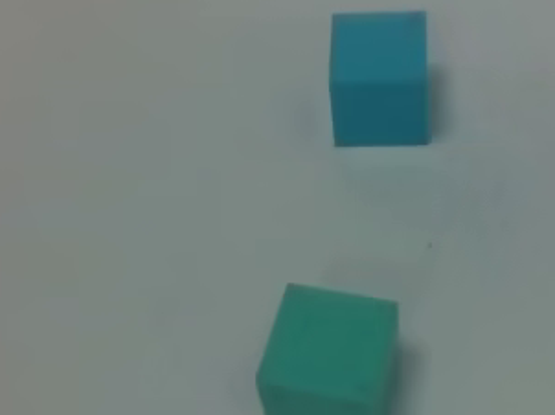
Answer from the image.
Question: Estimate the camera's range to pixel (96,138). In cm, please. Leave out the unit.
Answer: 49.9

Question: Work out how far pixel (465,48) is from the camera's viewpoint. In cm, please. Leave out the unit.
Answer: 52.2

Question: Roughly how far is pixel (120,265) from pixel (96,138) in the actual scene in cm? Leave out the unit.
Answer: 7.3

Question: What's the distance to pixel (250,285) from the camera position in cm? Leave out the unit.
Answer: 44.0

